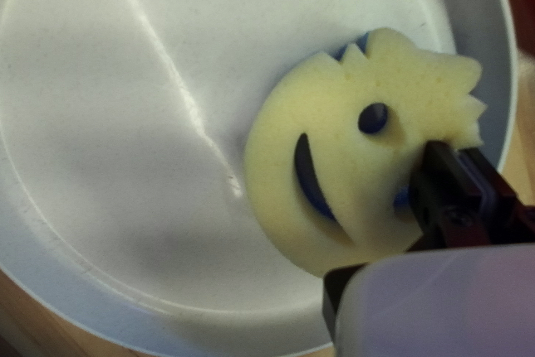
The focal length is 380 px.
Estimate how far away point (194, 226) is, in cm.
20.6
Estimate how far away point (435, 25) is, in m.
0.172
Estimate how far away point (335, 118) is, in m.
0.151
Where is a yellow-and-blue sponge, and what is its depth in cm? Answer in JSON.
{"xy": [339, 141], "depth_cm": 15.3}
